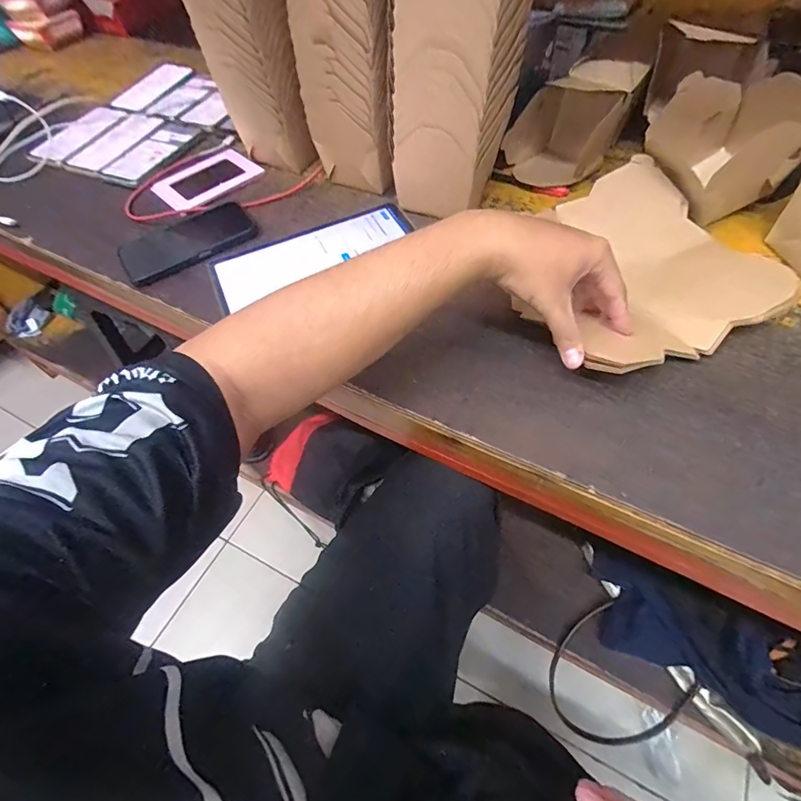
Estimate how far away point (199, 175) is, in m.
0.66
